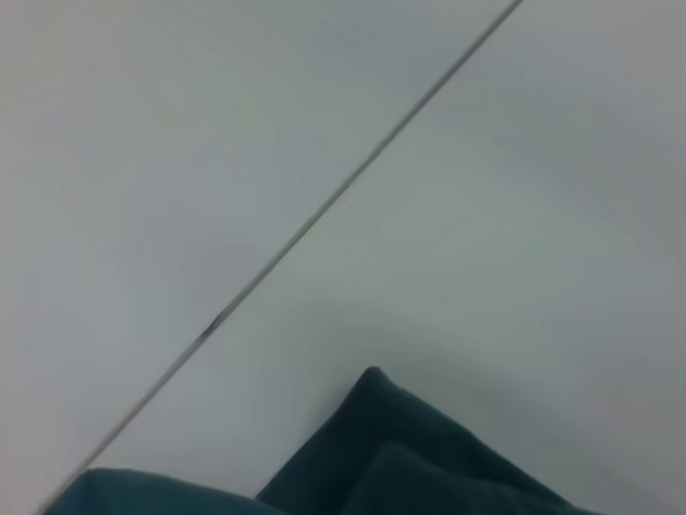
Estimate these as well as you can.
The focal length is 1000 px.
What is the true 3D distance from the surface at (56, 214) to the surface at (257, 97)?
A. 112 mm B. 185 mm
A
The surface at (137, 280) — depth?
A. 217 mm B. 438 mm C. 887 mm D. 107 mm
B
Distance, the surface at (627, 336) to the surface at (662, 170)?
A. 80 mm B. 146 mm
A
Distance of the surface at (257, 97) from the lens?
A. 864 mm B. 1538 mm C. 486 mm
C
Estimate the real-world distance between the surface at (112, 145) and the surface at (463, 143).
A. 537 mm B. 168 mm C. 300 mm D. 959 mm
B
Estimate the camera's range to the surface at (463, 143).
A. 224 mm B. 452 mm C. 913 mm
B
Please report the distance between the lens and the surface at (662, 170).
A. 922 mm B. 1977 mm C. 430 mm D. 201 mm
C
